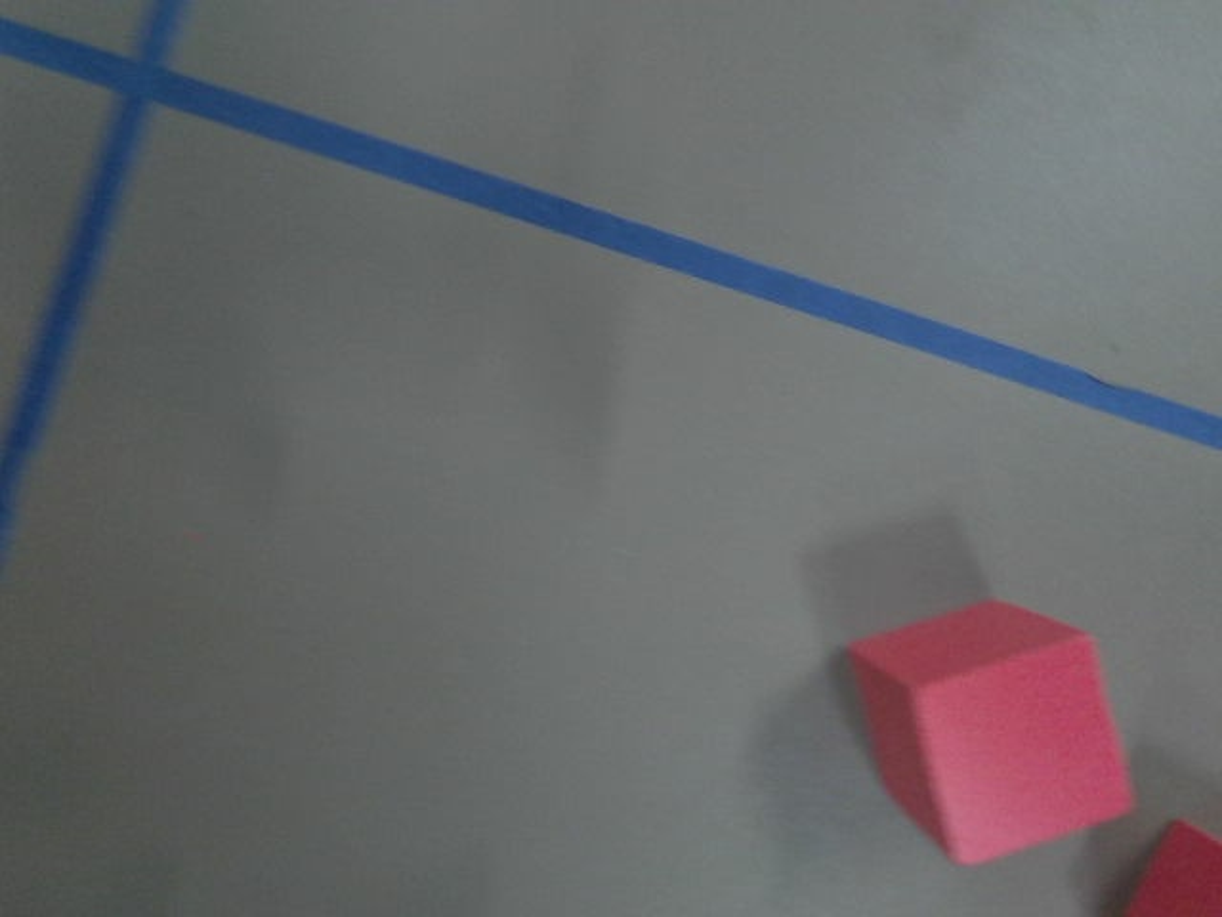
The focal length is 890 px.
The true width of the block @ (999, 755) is 0.069 m.
